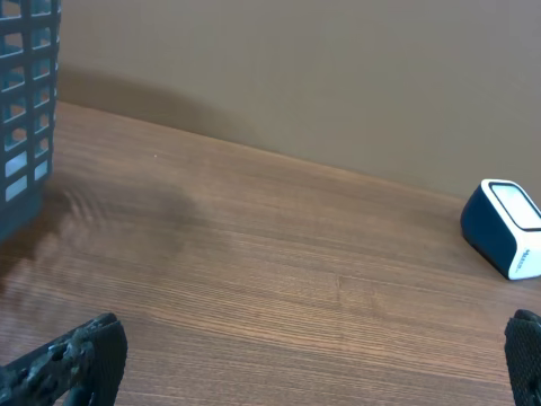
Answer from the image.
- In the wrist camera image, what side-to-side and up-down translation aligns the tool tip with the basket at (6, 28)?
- Move the gripper 19.6 centimetres to the left and 7.1 centimetres up.
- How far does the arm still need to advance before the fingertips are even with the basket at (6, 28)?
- Approx. 18.4 centimetres.
